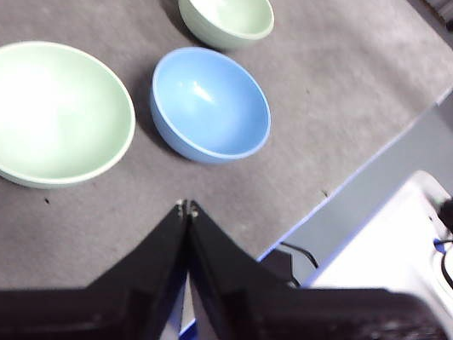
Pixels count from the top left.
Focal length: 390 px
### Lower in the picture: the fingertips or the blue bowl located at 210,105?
The fingertips

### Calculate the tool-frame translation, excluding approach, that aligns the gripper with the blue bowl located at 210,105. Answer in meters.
Right: 0.029 m, down: 0.056 m

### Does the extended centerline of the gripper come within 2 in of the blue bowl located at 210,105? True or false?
False

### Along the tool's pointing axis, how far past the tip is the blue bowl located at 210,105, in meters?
About 0.332 m

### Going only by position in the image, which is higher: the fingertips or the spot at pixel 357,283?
The fingertips

